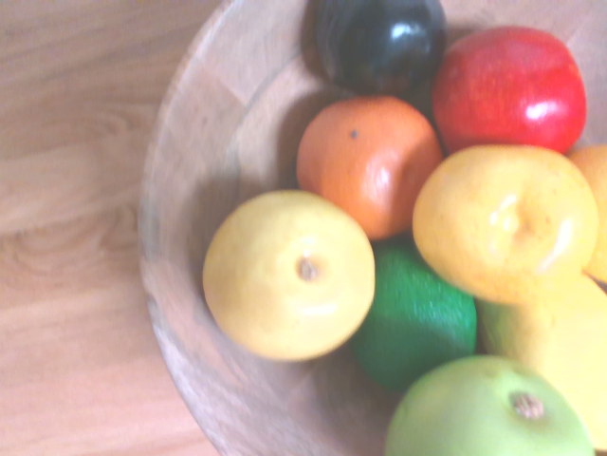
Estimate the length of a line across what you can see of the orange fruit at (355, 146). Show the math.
True size ≈ 6.4 cm
Edges: (315, 117), (418, 192)
Size in the image = √((418 - 315)² + (192 - 117)²) = 127 px
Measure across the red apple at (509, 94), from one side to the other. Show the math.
True size ≈ 5.5 cm
Edges: (509, 27), (509, 143)
Size in the image = 143 - 27 = 116 px
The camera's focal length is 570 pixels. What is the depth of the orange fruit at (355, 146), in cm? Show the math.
Depth = focal length · true size / size in the image = 570 · 6.4 / 127 = 28.7 cm
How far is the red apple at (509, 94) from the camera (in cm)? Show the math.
Depth = focal length · true size / size in the image = 570 · 5.5 / 116 = 27.0 cm
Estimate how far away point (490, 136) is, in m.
0.261
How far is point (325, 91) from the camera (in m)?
0.307
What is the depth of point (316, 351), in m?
0.247
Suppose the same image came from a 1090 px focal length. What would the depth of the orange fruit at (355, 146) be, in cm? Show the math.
Depth = focal length · true size / size in the image = 1090 · 6.4 / 127 = 54.9 cm
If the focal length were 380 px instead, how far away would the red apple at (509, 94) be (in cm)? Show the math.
Depth = focal length · true size / size in the image = 380 · 5.5 / 116 = 18.0 cm
